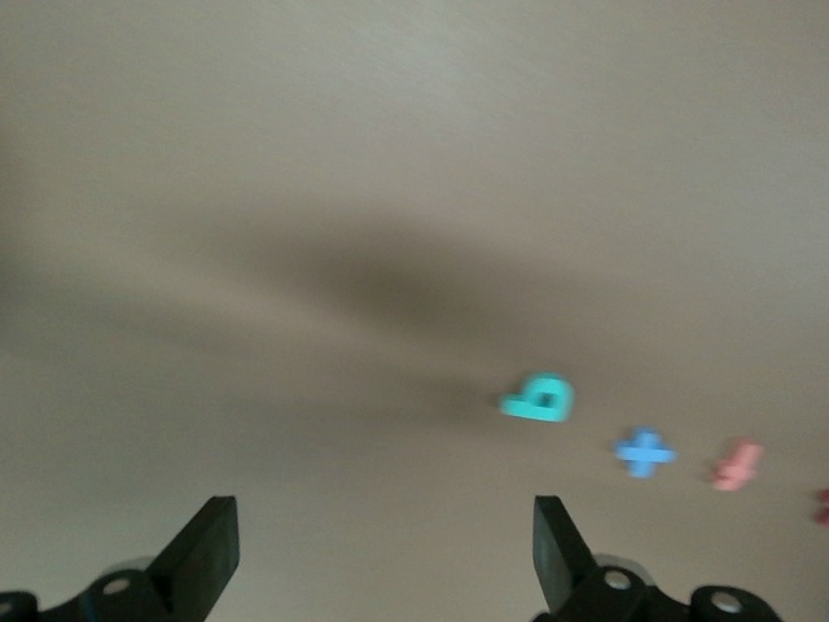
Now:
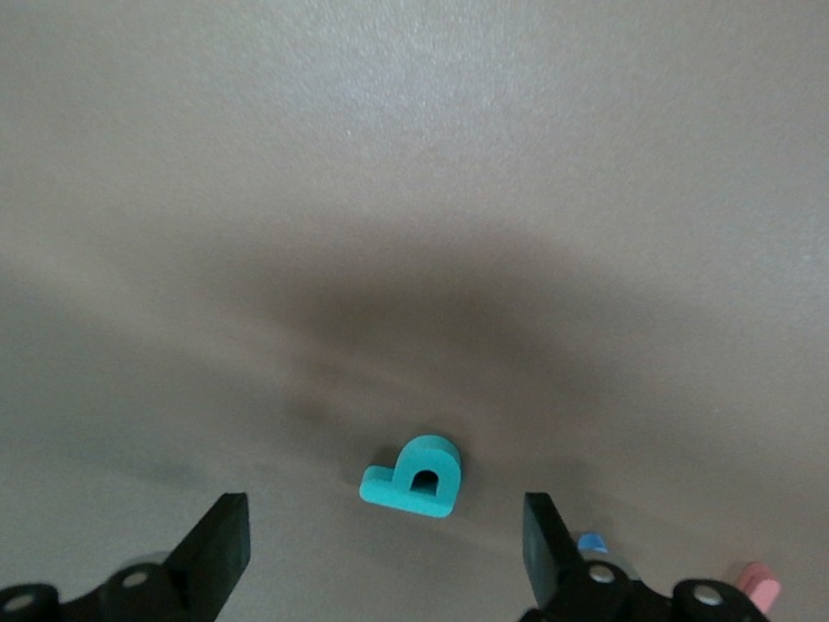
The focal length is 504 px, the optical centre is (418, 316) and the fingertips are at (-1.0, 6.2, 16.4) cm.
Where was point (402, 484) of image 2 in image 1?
[529, 403]
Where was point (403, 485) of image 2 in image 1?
[530, 403]
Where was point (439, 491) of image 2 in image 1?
[556, 406]
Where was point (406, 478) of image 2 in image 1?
[532, 399]
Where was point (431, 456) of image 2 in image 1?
[550, 385]
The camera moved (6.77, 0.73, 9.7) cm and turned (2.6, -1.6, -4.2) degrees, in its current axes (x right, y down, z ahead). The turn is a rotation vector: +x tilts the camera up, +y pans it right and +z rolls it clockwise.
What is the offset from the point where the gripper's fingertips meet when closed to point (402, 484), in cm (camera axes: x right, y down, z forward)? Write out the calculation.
In image 1: (529, 403)
Lens distortion: small
Corrected for the turn = (529, 403) rotated by (-2.6, 1.6, 4.2) degrees = (537, 436)
Disparity in x = 537 - 402 = 135 px
Pixels from centre = 537 - 418 = 119 px
Depth = (focal length * move right - pixels from centre * move ahead) / disparity = (504 * 6.77 - 119 * 9.7) / 135 = (3412.08 - 1154.3) / 135 = 2257.78 / 135 = 16.7 cm
Right of the camera = (x - centre x) * depth / focal length = (402 - 418) * 16.7 / 504 = -0.5 cm
Down from the camera = (y - centre y) * depth / focal length = (484 - 316) * 16.7 / 504 = 5.6 cm
Offset = (right, down, depth) - fingertips = (-0.5, 5.6, 16.7) - (-1.0, 6.2, 16.4) = (0.5, -0.6, 0.3) cm
Between the fingers? yes
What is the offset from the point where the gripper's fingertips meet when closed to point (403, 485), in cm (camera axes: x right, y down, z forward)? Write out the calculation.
In image 1: (530, 403)
Lens distortion: small
Corrected for the turn = (530, 403) rotated by (-2.6, 1.6, 4.2) degrees = (538, 436)
Disparity in x = 538 - 403 = 135 px
Pixels from centre = 538 - 418 = 120 px
Depth = (focal length * move right - pixels from centre * move ahead) / disparity = (504 * 6.77 - 120 * 9.7) / 135 = (3412.08 - 1164) / 135 = 2248.08 / 135 = 16.7 cm
Right of the camera = (x - centre x) * depth / focal length = (403 - 418) * 16.7 / 504 = -0.5 cm
Down from the camera = (y - centre y) * depth / focal length = (485 - 316) * 16.7 / 504 = 5.6 cm
Offset = (right, down, depth) - fingertips = (-0.5, 5.6, 16.7) - (-1.0, 6.2, 16.4) = (0.5, -0.6, 0.3) cm
Between the fingers? yes
